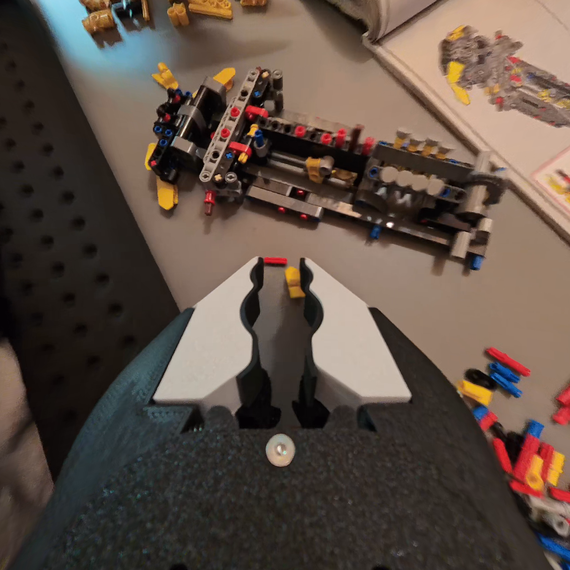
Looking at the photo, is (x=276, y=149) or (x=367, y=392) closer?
(x=367, y=392)

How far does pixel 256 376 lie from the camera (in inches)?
3.00

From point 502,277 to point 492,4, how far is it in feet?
0.698

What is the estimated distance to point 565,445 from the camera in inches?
5.22

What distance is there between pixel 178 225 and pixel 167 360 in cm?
12.8

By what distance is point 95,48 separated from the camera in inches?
8.28

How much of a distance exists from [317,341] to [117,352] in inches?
4.97

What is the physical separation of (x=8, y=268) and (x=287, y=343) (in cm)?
18.7

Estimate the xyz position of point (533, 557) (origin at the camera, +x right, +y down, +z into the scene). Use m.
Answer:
(0.041, 0.045, 0.040)

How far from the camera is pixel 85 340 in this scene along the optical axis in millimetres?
142

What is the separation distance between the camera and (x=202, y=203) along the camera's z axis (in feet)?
0.580

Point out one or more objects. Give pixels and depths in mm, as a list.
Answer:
- partly built lego chassis (324, 163): 145 mm
- small red pin (275, 261): 161 mm
- grey table (380, 273): 158 mm

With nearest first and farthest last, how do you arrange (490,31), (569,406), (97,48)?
1. (569,406)
2. (490,31)
3. (97,48)

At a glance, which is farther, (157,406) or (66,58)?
(66,58)

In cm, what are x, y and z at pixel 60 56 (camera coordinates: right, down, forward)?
(-19.8, -20.2, 21.1)

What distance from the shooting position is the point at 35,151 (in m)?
0.169

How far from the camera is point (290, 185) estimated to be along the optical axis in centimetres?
16.4

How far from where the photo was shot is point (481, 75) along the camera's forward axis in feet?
0.570
